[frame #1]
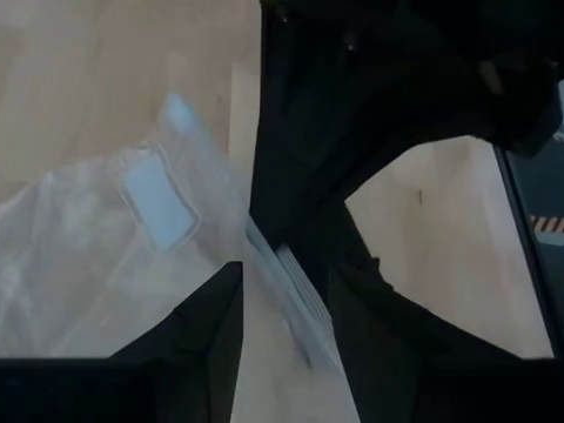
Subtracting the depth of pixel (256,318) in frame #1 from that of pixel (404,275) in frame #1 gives 5.2cm.
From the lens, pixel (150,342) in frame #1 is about 6.1cm away.
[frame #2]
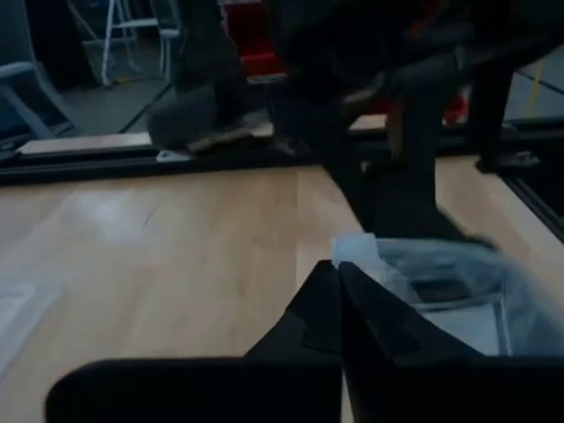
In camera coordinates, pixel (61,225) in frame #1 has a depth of 18.6cm.
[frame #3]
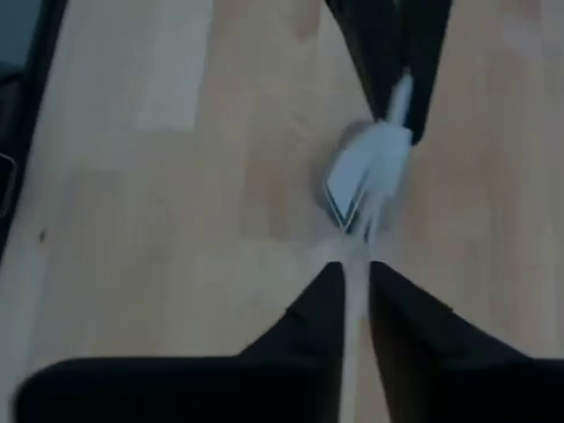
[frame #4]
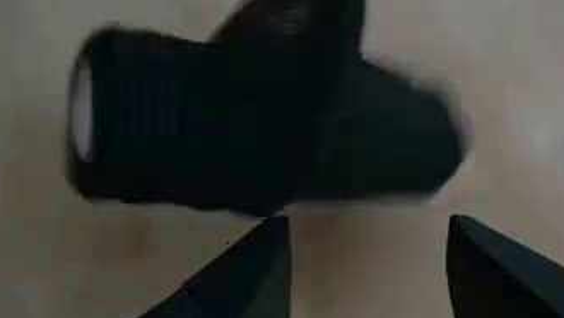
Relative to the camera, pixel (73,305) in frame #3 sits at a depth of 26.4cm.
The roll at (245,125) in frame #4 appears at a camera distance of 12.3cm.
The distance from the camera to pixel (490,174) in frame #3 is 25.2cm.
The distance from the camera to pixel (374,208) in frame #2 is 16.3cm.
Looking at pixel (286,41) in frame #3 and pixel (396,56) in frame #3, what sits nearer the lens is pixel (396,56) in frame #3.
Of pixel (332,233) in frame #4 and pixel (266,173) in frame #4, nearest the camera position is pixel (266,173) in frame #4.
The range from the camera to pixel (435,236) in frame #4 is 19.6cm.
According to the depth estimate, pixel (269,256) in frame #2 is 36.5cm from the camera.
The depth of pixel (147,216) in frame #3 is 27.2cm.
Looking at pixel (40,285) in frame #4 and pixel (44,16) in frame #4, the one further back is pixel (44,16) in frame #4.
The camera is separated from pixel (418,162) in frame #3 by 26.0cm.
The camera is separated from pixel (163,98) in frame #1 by 24.0cm.
